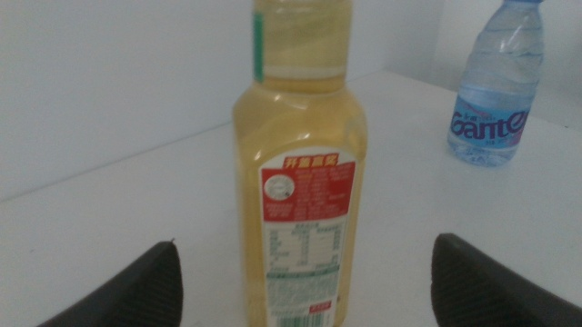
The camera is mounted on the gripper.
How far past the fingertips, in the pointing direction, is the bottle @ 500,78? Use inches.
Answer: 9.8 in
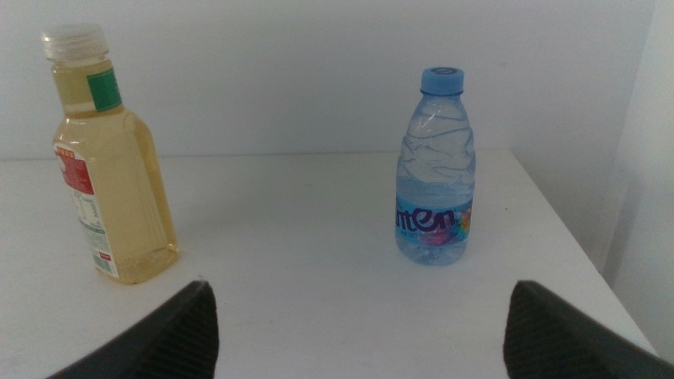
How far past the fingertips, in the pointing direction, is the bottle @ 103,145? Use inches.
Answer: 9.2 in
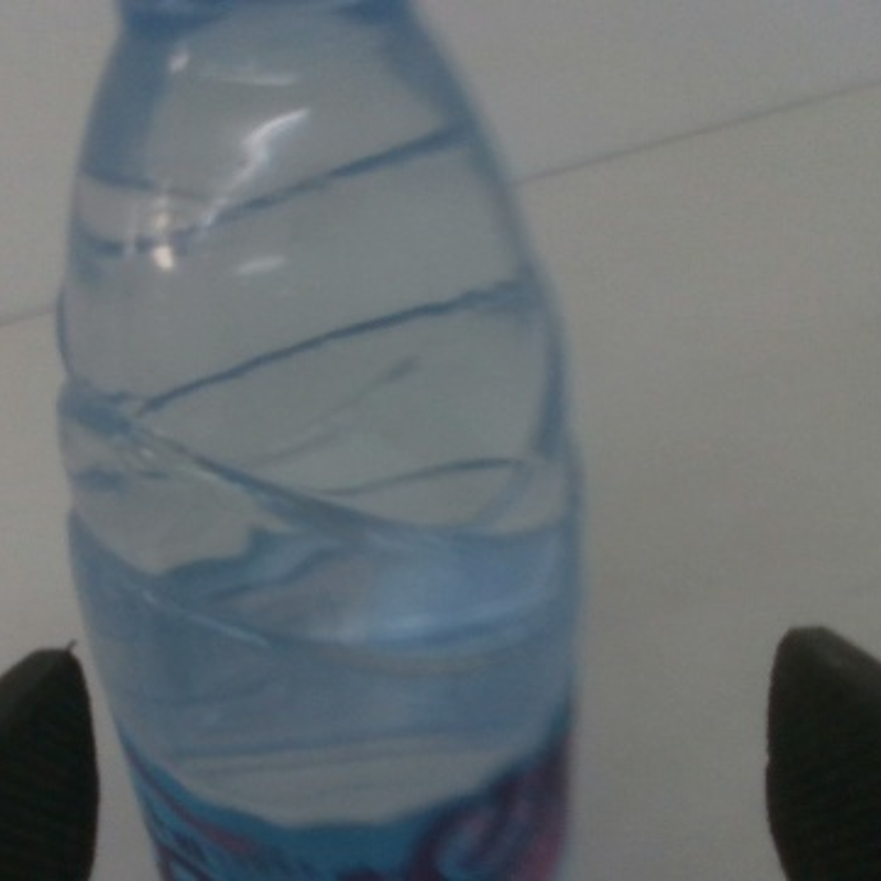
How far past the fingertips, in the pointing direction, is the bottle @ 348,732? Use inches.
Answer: 3.4 in
